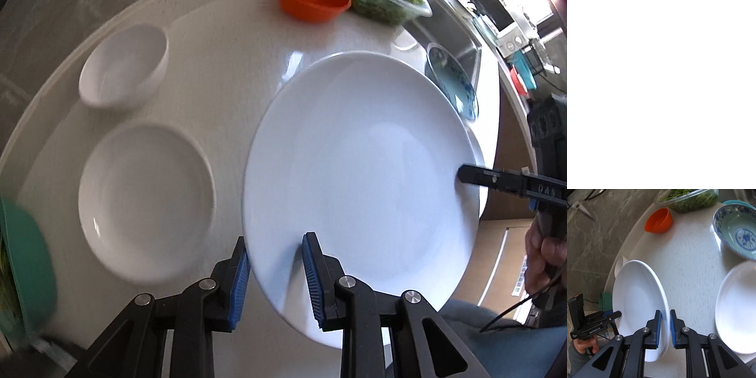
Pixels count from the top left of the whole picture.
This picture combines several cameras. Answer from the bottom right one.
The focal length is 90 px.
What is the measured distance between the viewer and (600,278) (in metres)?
0.483

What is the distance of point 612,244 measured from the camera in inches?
14.32

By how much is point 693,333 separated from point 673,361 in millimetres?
214

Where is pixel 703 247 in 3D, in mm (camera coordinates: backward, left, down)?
(-187, -101, -90)

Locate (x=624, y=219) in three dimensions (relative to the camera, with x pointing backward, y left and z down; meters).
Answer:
(-0.296, 0.166, -0.286)

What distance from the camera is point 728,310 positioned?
5.18 inches

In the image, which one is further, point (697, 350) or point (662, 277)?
point (662, 277)

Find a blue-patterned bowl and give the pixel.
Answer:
(746,232)

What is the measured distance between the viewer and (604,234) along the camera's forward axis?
300 millimetres

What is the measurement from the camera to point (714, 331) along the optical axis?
5.58 inches

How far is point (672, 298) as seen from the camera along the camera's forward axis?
22.5 cm

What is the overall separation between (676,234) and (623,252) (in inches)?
11.75

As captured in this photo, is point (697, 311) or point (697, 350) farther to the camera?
point (697, 311)

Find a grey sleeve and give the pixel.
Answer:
(576,358)

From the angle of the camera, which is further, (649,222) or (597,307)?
(597,307)

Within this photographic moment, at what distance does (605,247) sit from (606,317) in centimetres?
34.1

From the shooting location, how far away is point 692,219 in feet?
0.708

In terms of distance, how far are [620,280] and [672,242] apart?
0.611 ft

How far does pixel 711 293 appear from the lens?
0.163m
